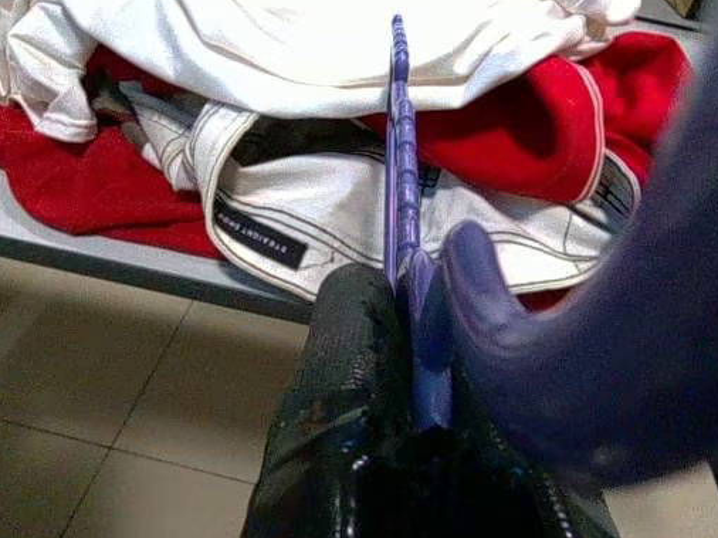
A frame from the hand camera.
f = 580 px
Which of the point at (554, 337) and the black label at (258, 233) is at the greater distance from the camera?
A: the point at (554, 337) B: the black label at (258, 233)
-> B
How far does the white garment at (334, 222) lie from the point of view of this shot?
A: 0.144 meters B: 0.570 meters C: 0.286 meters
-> C
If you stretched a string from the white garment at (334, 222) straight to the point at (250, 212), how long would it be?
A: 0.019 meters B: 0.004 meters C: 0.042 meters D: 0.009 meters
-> C
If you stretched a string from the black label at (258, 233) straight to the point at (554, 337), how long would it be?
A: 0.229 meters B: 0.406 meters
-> A
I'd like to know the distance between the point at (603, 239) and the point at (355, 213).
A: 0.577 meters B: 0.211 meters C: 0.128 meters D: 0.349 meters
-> C
